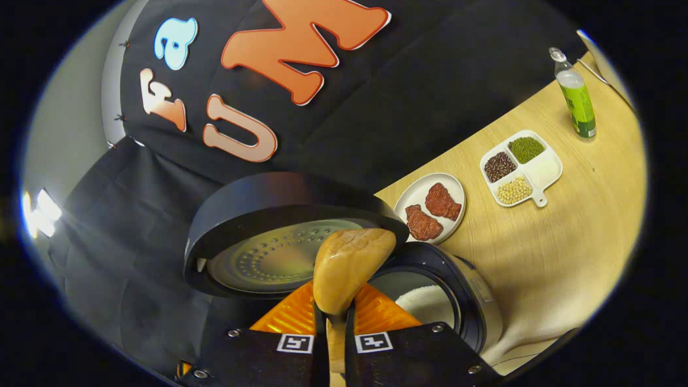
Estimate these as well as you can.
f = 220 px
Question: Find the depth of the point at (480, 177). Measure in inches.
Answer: Approximately 15.6in

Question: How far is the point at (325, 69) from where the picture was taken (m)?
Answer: Approximately 0.413m

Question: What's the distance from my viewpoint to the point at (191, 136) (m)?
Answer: Approximately 0.624m

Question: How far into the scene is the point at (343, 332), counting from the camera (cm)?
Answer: Approximately 9.4cm

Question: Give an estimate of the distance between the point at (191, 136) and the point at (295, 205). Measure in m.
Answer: Approximately 0.799m

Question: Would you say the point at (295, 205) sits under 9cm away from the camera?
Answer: No

